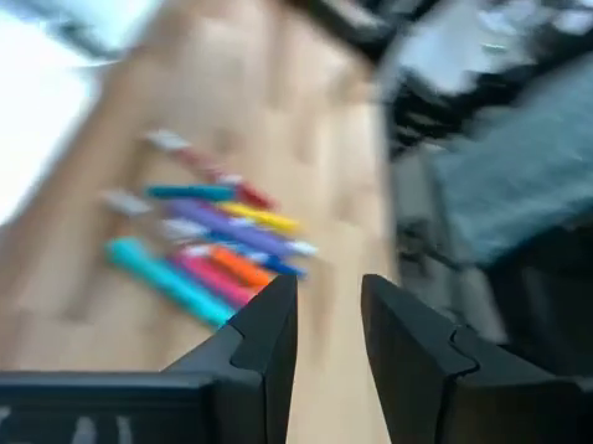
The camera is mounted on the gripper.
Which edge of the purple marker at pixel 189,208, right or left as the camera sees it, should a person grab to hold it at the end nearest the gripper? right
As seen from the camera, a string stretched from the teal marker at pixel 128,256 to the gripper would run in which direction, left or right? right
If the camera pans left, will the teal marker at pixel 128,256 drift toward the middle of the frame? yes
